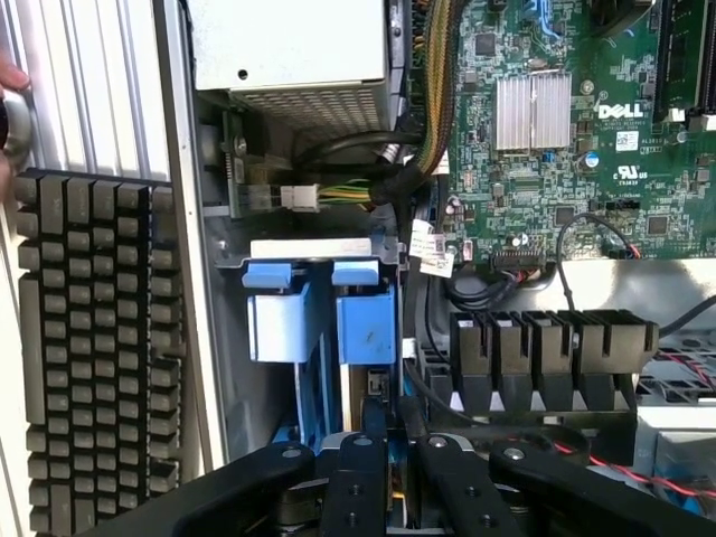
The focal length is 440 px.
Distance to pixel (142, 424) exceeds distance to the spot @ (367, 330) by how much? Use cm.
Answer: About 16.1 centimetres.
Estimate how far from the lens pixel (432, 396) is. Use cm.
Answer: About 22.4 centimetres.
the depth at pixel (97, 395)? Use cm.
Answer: About 32.5 centimetres.
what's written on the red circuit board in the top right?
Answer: the circuit board is actually green, and it has the dell logo printed on it.
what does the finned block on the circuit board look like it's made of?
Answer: it looks like it's made of silvery metal, probably aluminium.
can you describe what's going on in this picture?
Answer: the camera is looking down into an open computer case, with a circuit board, a metal box, bundles of cables and some blue plastic brackets inside. a dark keyboard lies beside the case on the left, with someone's fingers just showing at the edge. the gripper's black jaws reach in from the bottom.
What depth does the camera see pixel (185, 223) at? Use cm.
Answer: About 15.0 centimetres.
